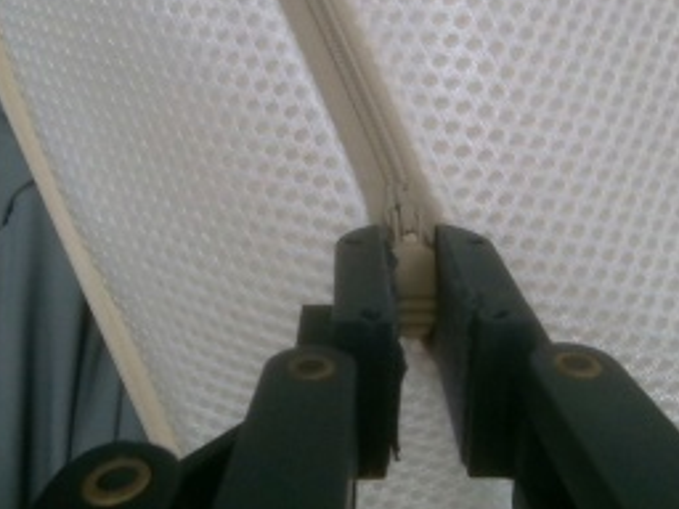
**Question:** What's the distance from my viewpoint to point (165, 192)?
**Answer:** 127 millimetres.

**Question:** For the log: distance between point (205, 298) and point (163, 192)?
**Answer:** 25 millimetres.

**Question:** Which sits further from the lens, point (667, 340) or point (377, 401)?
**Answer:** Point (667, 340).

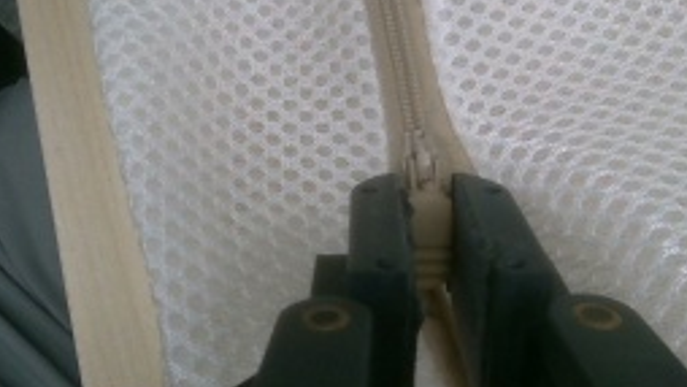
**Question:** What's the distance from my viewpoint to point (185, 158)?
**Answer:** 131 millimetres.

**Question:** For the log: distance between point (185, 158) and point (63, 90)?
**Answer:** 48 millimetres.

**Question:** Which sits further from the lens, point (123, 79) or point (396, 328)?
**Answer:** Point (123, 79).

